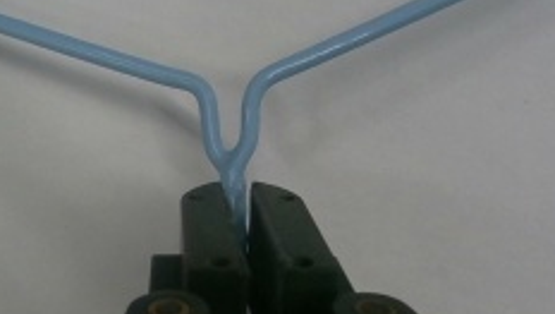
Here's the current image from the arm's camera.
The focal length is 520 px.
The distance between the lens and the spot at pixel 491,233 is 13.8 cm.
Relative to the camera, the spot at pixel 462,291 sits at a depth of 13.6 cm.
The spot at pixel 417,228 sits 13.7 cm from the camera.
